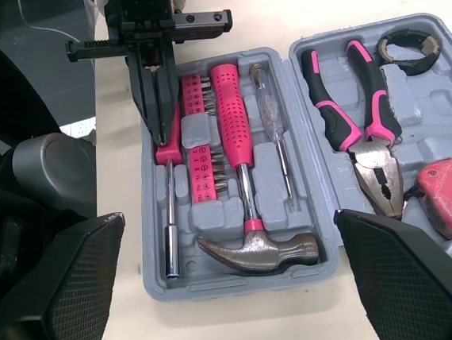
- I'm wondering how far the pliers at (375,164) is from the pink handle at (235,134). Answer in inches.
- 3.8 in
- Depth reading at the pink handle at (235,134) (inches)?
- 9.1 in
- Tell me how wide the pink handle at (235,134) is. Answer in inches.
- 0.8 in
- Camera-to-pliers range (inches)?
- 8.0 in
